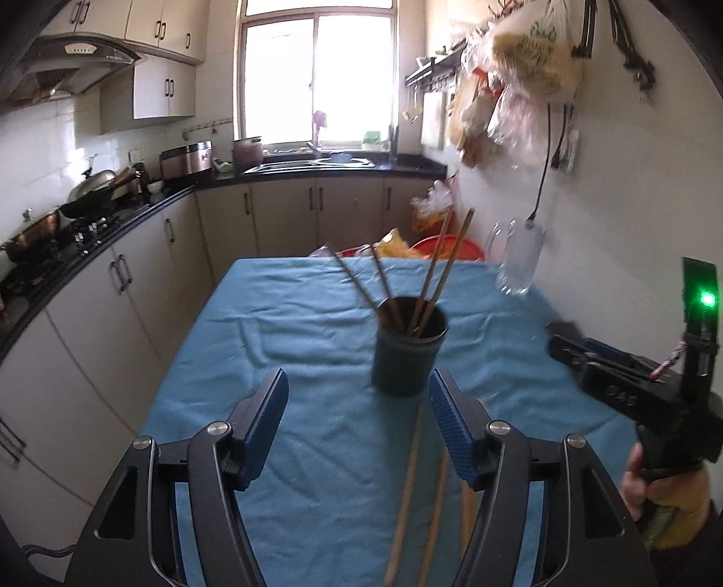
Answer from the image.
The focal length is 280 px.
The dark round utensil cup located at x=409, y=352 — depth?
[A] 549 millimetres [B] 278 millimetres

B

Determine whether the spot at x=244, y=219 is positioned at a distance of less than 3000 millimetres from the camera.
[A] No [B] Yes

B

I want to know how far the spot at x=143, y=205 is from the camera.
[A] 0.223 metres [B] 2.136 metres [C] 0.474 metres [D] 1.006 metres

D

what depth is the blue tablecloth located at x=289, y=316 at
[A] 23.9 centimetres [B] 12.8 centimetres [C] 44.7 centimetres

C

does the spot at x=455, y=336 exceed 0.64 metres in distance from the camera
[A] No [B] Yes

A

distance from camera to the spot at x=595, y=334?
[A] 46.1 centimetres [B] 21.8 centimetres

A

